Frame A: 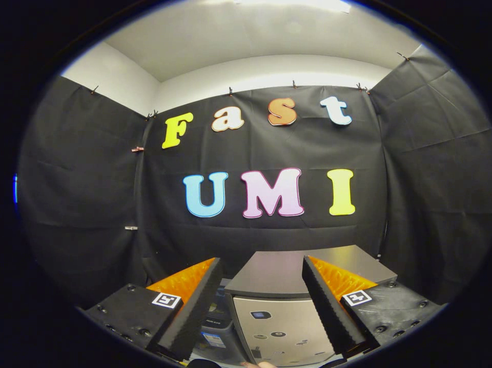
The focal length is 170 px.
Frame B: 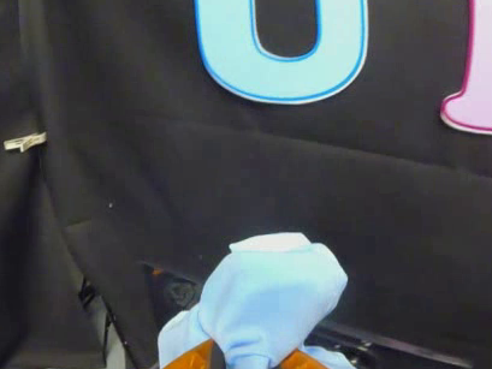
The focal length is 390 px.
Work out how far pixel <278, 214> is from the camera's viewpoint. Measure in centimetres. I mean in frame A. 91.8
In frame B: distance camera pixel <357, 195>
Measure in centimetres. 61.4
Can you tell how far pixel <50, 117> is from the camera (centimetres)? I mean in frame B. 88.3
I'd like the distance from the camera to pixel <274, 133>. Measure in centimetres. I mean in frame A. 101.2
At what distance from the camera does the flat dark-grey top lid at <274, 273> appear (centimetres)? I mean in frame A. 37.4
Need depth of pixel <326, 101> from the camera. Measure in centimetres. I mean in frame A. 96.3
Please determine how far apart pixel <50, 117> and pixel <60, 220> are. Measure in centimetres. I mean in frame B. 33.3
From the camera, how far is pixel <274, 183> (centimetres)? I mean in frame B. 68.7
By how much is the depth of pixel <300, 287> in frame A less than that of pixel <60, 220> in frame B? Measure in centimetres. 72.7
